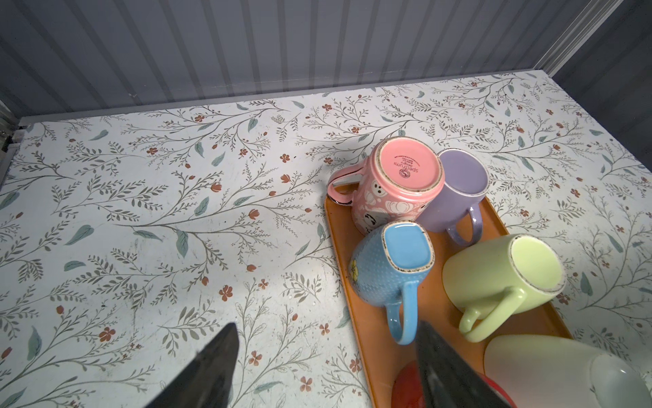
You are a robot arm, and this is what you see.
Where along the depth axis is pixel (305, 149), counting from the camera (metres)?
Approximately 0.404 metres
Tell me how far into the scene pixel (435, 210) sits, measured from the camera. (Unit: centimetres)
Approximately 31.5 centimetres
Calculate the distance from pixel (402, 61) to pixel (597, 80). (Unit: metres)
Approximately 0.480 metres
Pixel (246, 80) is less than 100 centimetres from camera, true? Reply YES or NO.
YES
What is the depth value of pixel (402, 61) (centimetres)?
Approximately 51.5 centimetres
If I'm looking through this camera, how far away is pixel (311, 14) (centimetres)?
Approximately 39.4 centimetres
